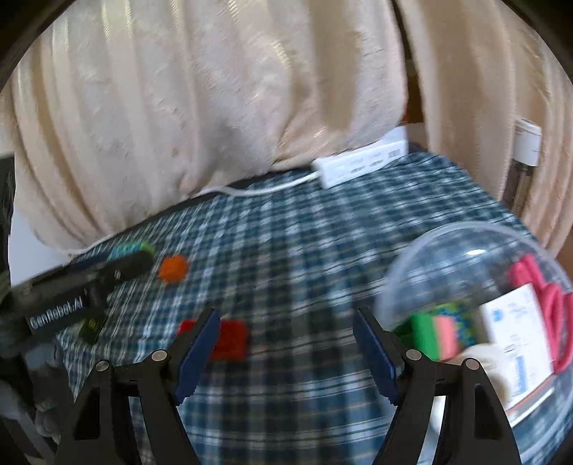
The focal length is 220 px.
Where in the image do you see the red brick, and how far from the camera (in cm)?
(229, 338), 17.1 cm

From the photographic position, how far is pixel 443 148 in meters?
0.371

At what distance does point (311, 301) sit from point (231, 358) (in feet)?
0.292

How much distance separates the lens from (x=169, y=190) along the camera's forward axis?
1.451 feet

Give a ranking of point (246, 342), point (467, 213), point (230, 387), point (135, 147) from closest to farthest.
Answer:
point (230, 387), point (246, 342), point (467, 213), point (135, 147)

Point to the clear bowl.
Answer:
(448, 250)

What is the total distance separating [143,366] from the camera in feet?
0.201

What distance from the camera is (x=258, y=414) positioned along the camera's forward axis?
0.133 meters

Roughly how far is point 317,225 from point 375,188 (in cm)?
11.6

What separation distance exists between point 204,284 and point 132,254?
13.0cm

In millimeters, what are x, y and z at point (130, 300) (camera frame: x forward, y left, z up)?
(271, 242, -75)

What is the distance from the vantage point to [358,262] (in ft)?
0.709

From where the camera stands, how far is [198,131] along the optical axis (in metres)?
0.322

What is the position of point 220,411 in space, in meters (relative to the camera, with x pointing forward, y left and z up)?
(0.140, 0.055, -0.131)

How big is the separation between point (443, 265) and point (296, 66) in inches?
15.12

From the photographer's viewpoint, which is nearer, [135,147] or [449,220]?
[449,220]

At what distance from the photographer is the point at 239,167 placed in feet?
1.310

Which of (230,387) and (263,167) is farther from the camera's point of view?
(263,167)

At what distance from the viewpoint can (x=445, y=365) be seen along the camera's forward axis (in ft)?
0.207

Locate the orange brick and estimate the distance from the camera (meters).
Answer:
(173, 269), 0.265 meters
